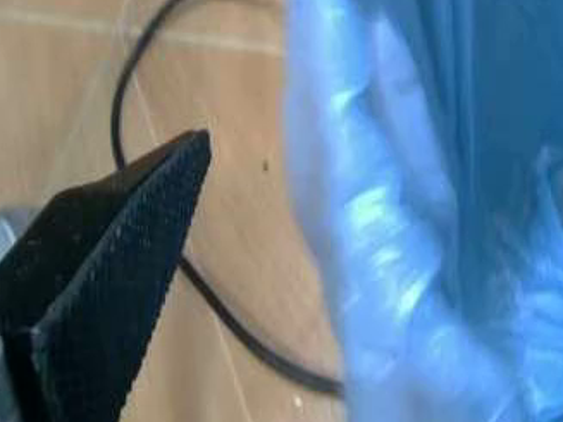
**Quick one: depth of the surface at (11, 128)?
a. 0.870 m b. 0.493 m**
b

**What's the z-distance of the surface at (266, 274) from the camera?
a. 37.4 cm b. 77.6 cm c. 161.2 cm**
a

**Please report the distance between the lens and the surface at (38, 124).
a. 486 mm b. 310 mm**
a

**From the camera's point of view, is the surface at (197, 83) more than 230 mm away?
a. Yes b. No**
a

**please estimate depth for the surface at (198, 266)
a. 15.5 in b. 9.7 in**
a

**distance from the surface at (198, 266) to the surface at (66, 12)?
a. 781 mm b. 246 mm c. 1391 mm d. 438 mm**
b

